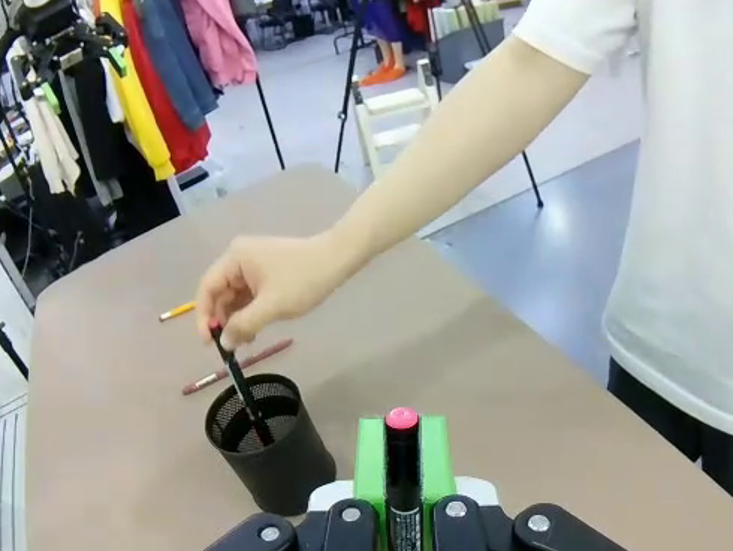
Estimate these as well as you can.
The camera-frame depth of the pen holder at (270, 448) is 390 mm.
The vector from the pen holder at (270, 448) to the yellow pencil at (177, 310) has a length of 400 mm.
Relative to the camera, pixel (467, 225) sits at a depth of 2435 mm.
